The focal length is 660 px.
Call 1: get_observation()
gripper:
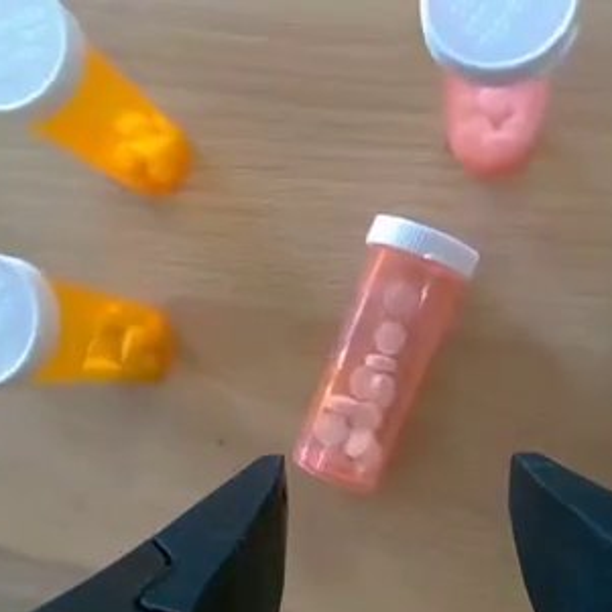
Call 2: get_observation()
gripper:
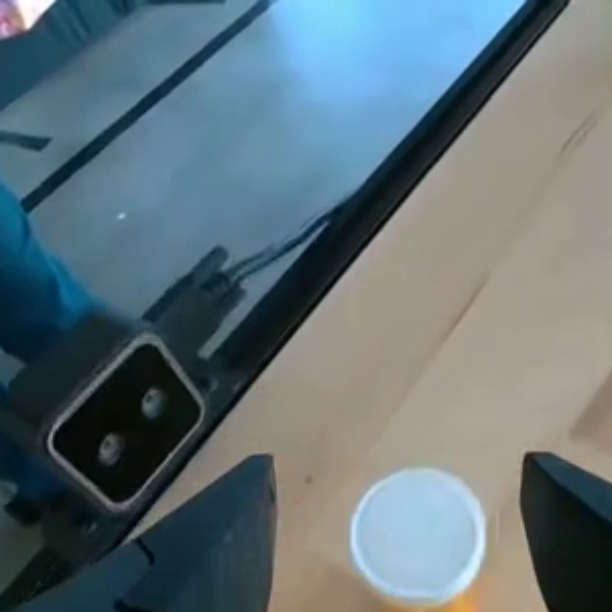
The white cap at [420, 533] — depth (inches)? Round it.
5 inches
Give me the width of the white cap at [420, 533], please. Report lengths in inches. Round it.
1 inch
